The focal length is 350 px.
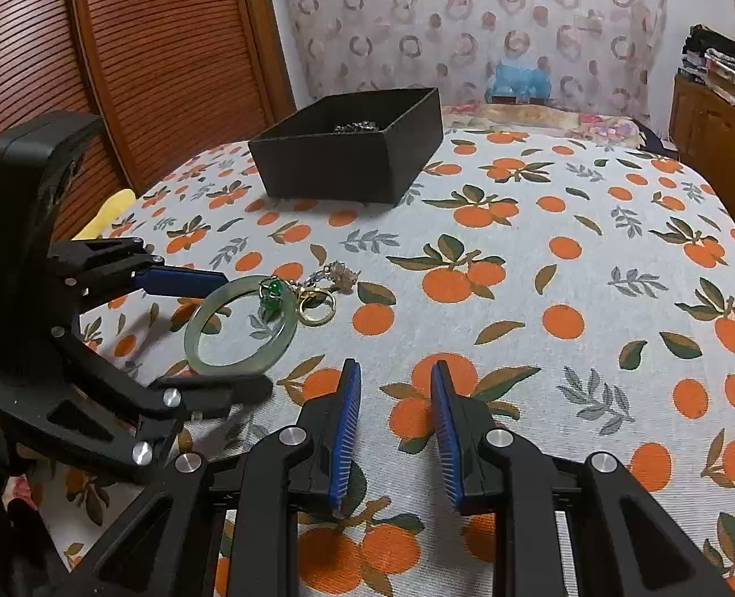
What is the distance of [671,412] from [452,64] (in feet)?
7.097

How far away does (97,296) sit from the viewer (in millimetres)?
142

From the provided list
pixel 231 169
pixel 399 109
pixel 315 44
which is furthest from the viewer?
pixel 315 44

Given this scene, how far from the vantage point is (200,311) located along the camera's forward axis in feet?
0.657

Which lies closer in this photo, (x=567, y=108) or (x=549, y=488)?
(x=549, y=488)

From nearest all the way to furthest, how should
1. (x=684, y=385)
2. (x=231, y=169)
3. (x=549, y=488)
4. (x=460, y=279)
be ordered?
(x=549, y=488)
(x=684, y=385)
(x=460, y=279)
(x=231, y=169)

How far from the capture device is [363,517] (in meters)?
0.109

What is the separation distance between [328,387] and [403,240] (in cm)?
10.6

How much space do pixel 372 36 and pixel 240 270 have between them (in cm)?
216.4

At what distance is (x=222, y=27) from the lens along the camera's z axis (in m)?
0.914

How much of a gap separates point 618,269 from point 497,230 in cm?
8.0

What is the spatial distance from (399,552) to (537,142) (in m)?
0.337

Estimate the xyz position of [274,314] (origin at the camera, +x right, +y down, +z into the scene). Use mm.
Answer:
(-53, 9, 192)

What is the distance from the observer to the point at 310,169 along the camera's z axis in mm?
253

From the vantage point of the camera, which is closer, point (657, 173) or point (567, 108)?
point (657, 173)

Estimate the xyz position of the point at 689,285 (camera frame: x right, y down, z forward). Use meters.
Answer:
(0.186, -0.006, 0.136)

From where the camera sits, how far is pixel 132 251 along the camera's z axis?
0.584 ft

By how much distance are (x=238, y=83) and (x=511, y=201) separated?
131.0cm

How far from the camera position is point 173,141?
0.909m

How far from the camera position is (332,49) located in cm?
183.2

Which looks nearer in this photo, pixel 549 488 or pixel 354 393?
pixel 549 488

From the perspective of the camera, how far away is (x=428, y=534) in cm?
10.0

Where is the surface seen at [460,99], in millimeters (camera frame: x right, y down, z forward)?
(553, -1223, 1821)
